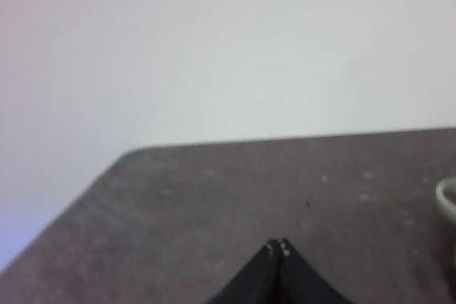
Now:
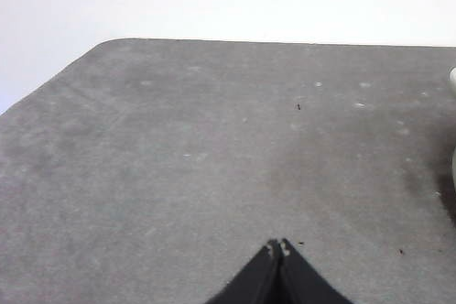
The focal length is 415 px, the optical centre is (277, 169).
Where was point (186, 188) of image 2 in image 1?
hidden
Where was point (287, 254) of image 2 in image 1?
on the gripper
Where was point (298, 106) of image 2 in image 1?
[308, 203]
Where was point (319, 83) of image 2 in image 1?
[325, 178]
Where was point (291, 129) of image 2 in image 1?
[302, 229]
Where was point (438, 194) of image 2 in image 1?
[446, 288]
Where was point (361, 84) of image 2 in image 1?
[364, 175]
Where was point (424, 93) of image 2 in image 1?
[425, 180]
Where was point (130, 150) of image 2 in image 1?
[154, 264]
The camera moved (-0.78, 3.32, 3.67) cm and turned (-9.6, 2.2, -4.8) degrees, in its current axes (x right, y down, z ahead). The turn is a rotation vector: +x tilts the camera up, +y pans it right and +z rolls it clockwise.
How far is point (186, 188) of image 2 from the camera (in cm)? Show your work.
Match in image 1: hidden, so can't triangulate
Depth: about 36.2 cm
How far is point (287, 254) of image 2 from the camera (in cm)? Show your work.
Match in image 1: it moves with the camera, so can't triangulate
Depth: about 11.9 cm
